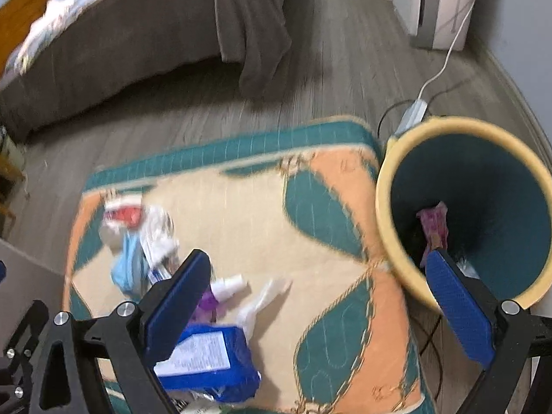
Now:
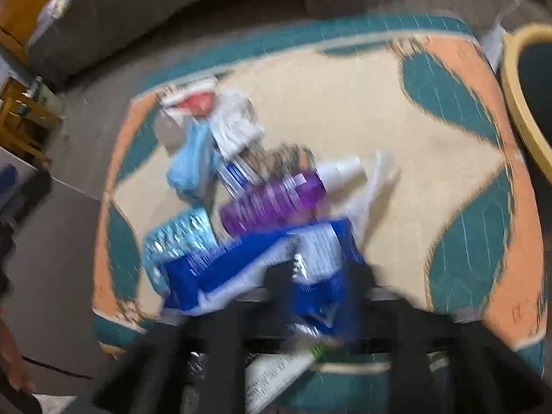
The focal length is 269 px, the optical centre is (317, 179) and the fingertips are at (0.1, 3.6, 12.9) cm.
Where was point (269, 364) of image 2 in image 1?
[192, 413]
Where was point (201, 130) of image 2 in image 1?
[132, 240]
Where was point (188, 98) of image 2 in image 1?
[123, 208]
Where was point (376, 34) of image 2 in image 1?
[268, 154]
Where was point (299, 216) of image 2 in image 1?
[205, 316]
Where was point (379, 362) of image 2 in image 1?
out of view
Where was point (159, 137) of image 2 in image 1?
[103, 240]
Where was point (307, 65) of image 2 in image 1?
[211, 184]
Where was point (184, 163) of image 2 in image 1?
[121, 267]
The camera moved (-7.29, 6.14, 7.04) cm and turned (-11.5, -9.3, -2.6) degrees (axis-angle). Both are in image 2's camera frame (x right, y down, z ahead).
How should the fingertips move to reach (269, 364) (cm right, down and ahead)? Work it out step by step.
Match in image 1: (192, 413)
Lens distortion: too large to triangulate
Depth by eye ≈ 15.8 cm
Right of the camera ≈ -3.5 cm
Down from the camera ≈ 13.3 cm
Offset = (right, down, depth) - fingertips = (-3.5, 13.3, 15.8) - (0.1, 3.6, 12.9) = (-3.6, 9.7, 2.9) cm
If I closed now, would that point be between the fingertips? no
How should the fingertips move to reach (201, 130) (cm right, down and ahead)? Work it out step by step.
Match in image 1: (132, 240)
Lens distortion: too large to triangulate
Depth by eye ≈ 25.6 cm
Right of the camera ≈ -12.1 cm
Down from the camera ≈ -5.1 cm
Offset = (right, down, depth) - fingertips = (-12.1, -5.1, 25.6) - (0.1, 3.6, 12.9) = (-12.2, -8.7, 12.7) cm
If I closed now, would that point be between the fingertips? no
